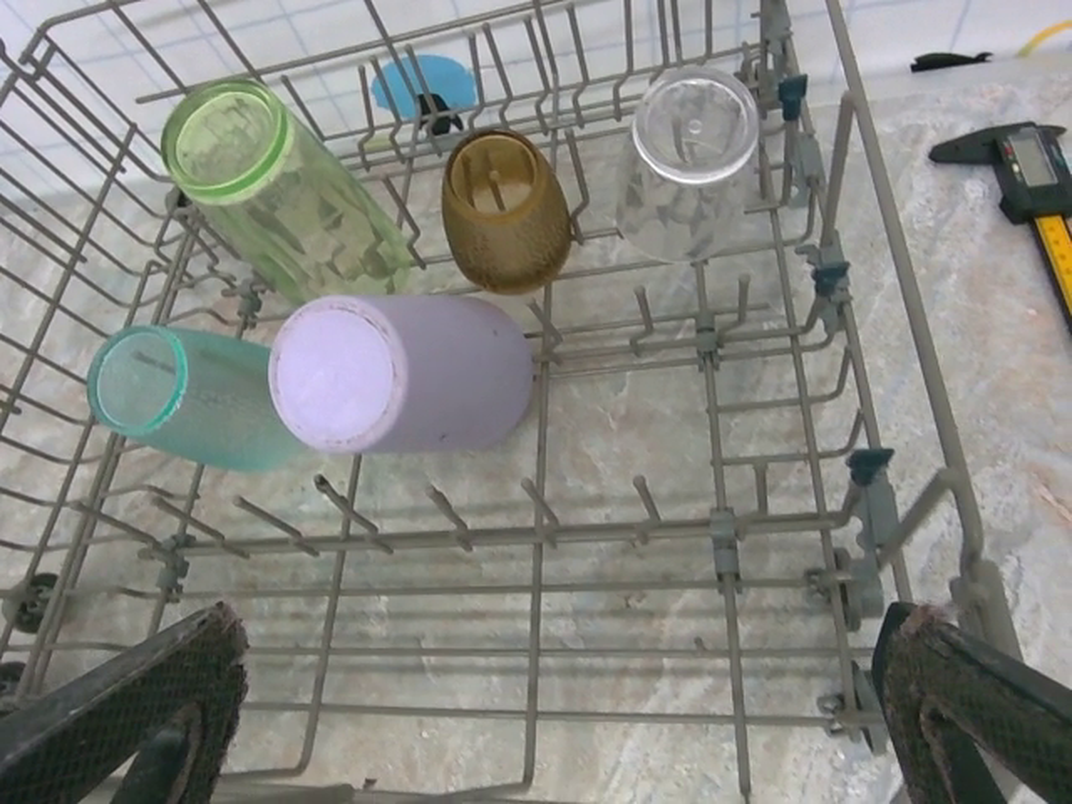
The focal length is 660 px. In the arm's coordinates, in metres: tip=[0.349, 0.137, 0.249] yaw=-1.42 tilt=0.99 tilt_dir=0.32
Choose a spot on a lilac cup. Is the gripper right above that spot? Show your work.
Lilac cup: pixel (404, 371)
Spot straight below the gripper: (689, 732)
Error right in the image ≈ -0.080 m
Error up in the image ≈ 0.113 m
Image right, in the arm's axes = (cos(yaw), sin(yaw)) = (cos(-1.42), sin(-1.42)) = (0.150, -0.989)
Image up, in the arm's axes = (-sin(yaw), cos(yaw)) = (0.989, 0.150)
Move = error right · image right + error up · image up = -0.080 · (0.150, -0.989) + 0.113 · (0.989, 0.150) = (0.100, 0.096) m
Goal = tip + move = (0.349, 0.137) + (0.100, 0.096) = (0.449, 0.233) m
Distance to move = √(0.100² + 0.096²) = 0.139 m
Lined up (within 0.02 m)? 0.139 ≥ 0.02, so no
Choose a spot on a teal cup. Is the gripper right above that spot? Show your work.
Teal cup: pixel (185, 401)
Spot straight below the gripper: (689, 732)
Error right in the image ≈ -0.211 m
Error up in the image ≈ 0.136 m
Image right, in the arm's axes = (cos(yaw), sin(yaw)) = (cos(-1.42), sin(-1.42)) = (0.150, -0.989)
Image up, in the arm's axes = (-sin(yaw), cos(yaw)) = (0.989, 0.150)
Move = error right · image right + error up · image up = -0.211 · (0.150, -0.989) + 0.136 · (0.989, 0.150) = (0.103, 0.229) m
Goal = tip + move = (0.349, 0.137) + (0.103, 0.229) = (0.452, 0.366) m
Distance to move = √(0.103² + 0.229²) = 0.251 m
Lined up (within 0.02 m)? 0.251 ≥ 0.02, so no
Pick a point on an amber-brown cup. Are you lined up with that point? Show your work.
Amber-brown cup: pixel (503, 210)
Spot straight below the gripper: (689, 732)
Error right in the image ≈ -0.061 m
Error up in the image ≈ 0.236 m
Image right, in the arm's axes = (cos(yaw), sin(yaw)) = (cos(-1.42), sin(-1.42)) = (0.150, -0.989)
Image up, in the arm's axes = (-sin(yaw), cos(yaw)) = (0.989, 0.150)
Move = error right · image right + error up · image up = -0.061 · (0.150, -0.989) + 0.236 · (0.989, 0.150) = (0.224, 0.096) m
Goal = tip + move = (0.349, 0.137) + (0.224, 0.096) = (0.573, 0.233) m
Distance to move = √(0.224² + 0.096²) = 0.244 m
Lined up (within 0.02 m)? 0.244 ≥ 0.02, so no
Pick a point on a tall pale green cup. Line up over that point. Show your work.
Tall pale green cup: pixel (278, 175)
Spot straight below the gripper: (689, 732)
Error right in the image ≈ -0.148 m
Error up in the image ≈ 0.220 m
Image right, in the arm's axes = (cos(yaw), sin(yaw)) = (cos(-1.42), sin(-1.42)) = (0.150, -0.989)
Image up, in the arm's axes = (-sin(yaw), cos(yaw)) = (0.989, 0.150)
Move = error right · image right + error up · image up = -0.148 · (0.150, -0.989) + 0.220 · (0.989, 0.150) = (0.195, 0.179) m
Goal = tip + move = (0.349, 0.137) + (0.195, 0.179) = (0.544, 0.316) m
Distance to move = √(0.195² + 0.179²) = 0.265 m
Lined up before moving (within 0.02 m)? 0.265 ≥ 0.02, so no
